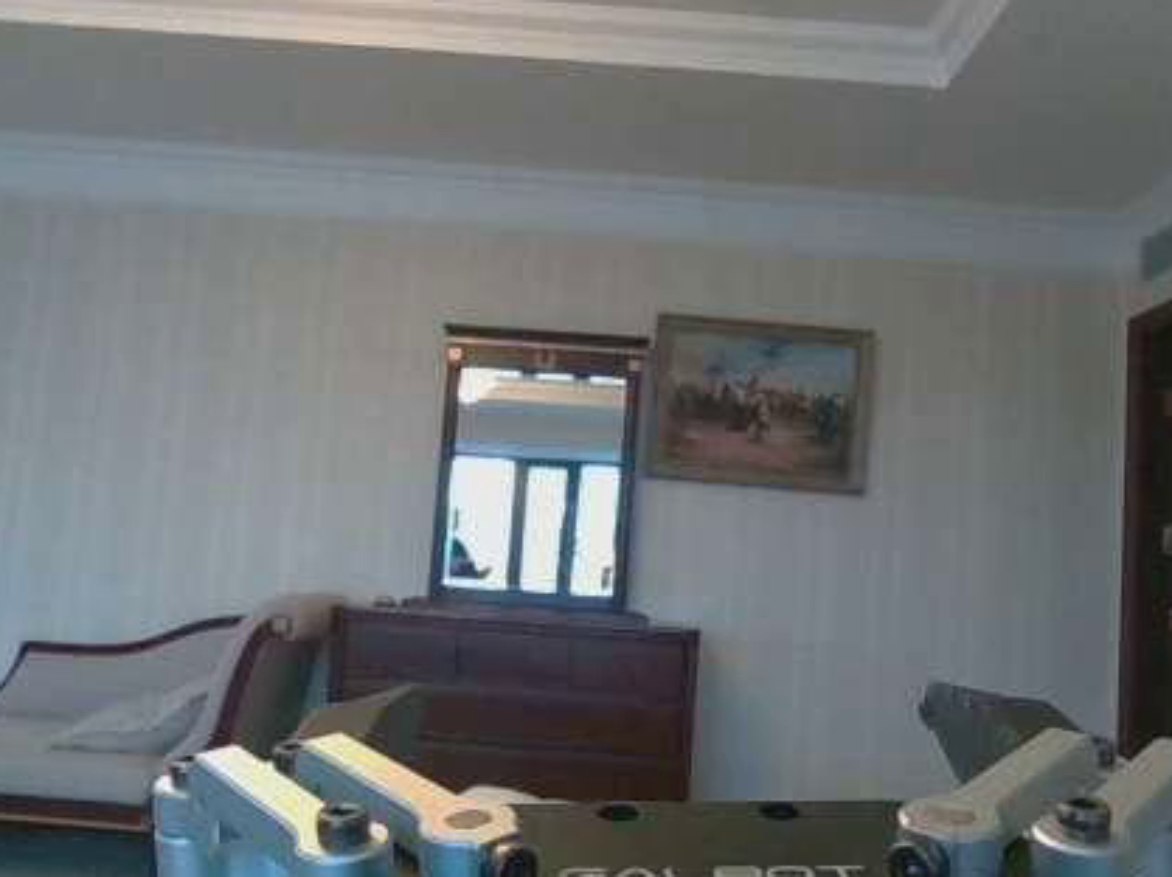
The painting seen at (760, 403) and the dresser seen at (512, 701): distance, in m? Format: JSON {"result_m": 1.401}
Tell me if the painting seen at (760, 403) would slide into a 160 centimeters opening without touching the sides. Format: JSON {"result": true}
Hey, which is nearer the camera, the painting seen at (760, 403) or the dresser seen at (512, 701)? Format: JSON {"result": "dresser"}
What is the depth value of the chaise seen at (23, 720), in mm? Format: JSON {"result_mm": 3626}
